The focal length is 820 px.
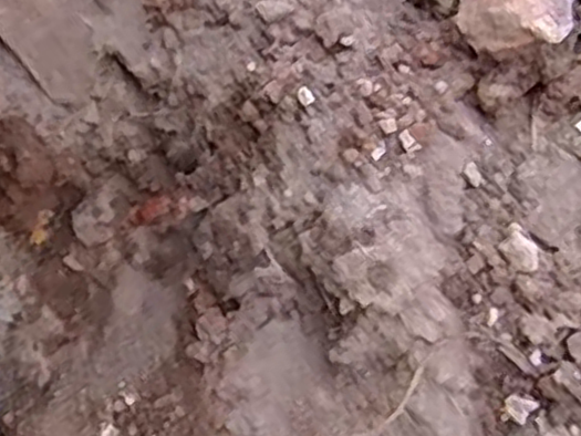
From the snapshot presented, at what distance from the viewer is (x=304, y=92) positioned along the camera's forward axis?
51.1 centimetres

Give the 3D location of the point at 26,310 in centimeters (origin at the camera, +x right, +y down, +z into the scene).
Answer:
(-22.6, 8.0, 71.1)

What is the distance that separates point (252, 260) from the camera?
21.60 inches

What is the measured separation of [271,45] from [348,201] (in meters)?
0.113

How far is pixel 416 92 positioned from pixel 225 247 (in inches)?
6.59

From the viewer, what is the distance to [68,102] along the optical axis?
0.615m

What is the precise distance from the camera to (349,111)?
50.2 cm

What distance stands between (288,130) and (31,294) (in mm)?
308

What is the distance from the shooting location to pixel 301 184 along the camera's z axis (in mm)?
524

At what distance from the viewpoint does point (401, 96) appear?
0.491 m

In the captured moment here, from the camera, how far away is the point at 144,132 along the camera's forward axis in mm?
605

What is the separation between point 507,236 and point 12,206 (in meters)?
0.385

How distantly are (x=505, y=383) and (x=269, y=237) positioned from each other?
0.178 metres

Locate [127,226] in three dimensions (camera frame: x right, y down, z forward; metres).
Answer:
(-0.126, 0.007, 0.644)

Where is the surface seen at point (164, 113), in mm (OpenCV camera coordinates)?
(-88, -73, 583)

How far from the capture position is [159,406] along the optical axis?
0.635m

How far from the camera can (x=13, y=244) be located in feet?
2.349
